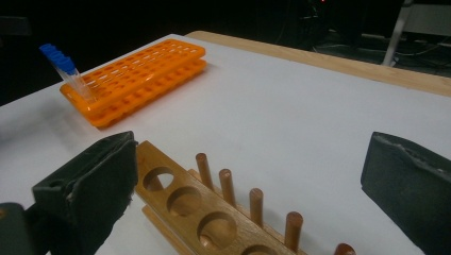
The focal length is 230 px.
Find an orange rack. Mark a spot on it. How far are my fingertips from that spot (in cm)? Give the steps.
Where the fingertips would meet: at (243, 140), depth: about 11.2 cm
Orange rack: at (138, 77), depth: about 39.1 cm
Forward = object depth - fingertip depth = 39.1 - 11.2 = 27.9 cm
Right of the fingertips: about -15.5 cm
Down from the fingertips: about -9.2 cm
Total distance = sqrt(forward^2 + right^2 + down^2) = sqrt(27.9^2 + (-15.5)^2 + (-9.2)^2) = 33.2 cm
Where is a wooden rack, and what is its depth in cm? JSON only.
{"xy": [213, 216], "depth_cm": 14.3}
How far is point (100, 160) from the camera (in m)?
0.066
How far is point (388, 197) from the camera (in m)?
0.074
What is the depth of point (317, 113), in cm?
33.0
